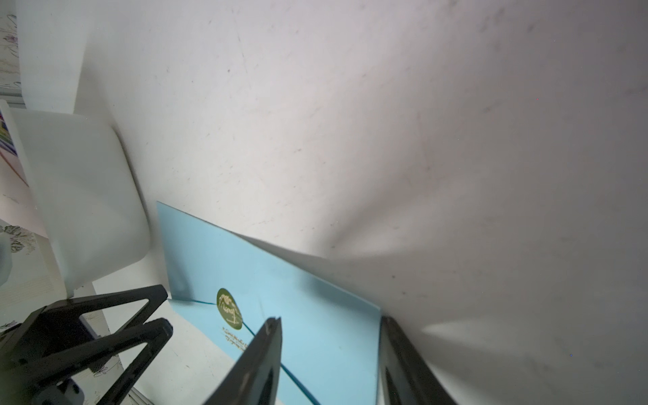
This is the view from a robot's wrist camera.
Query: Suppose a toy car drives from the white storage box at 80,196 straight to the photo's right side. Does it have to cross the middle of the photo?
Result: yes
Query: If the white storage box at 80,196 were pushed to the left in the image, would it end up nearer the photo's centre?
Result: no
